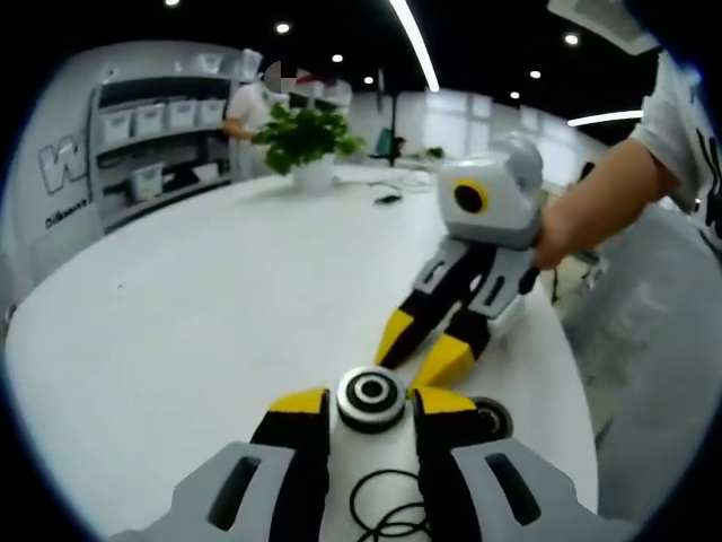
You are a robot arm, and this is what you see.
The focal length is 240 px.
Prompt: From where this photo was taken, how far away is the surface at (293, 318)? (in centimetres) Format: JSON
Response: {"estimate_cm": 21.3}

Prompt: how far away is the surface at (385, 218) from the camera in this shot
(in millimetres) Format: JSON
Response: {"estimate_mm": 500}

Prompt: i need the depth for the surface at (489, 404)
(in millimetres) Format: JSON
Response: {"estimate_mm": 120}

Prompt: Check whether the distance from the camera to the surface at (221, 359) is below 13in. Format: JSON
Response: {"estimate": true}

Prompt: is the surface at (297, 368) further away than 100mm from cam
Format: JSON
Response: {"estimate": true}

